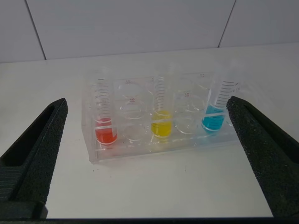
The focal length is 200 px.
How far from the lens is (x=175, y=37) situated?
0.452 metres

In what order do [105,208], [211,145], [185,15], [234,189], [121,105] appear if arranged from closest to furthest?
[105,208] → [234,189] → [211,145] → [121,105] → [185,15]

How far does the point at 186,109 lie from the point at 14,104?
298mm

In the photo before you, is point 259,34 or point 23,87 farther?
point 259,34

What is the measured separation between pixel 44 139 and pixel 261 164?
0.312ft

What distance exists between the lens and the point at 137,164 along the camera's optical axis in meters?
0.282

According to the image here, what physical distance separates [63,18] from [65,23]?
11 millimetres

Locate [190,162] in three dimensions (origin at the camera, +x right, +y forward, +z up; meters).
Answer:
(0.057, 0.291, -0.072)

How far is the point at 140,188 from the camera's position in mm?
260

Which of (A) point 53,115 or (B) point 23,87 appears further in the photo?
(B) point 23,87

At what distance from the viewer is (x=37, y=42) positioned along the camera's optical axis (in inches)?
15.09

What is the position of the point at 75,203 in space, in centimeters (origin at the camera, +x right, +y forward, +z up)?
(-9.1, 23.9, -11.3)

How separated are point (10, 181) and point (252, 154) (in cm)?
10.1

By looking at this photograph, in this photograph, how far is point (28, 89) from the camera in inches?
14.00

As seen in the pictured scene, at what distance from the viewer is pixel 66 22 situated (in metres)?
0.369

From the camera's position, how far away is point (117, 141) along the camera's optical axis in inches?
11.53

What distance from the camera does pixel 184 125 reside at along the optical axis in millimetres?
325

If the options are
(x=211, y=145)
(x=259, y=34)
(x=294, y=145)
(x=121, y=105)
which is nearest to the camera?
(x=294, y=145)

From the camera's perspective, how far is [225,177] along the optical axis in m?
0.282

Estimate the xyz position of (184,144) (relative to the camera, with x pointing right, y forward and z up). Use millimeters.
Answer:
(52, 311, -49)

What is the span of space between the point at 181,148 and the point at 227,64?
25.1cm

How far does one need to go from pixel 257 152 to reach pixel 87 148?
236 millimetres

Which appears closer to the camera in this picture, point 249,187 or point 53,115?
point 53,115
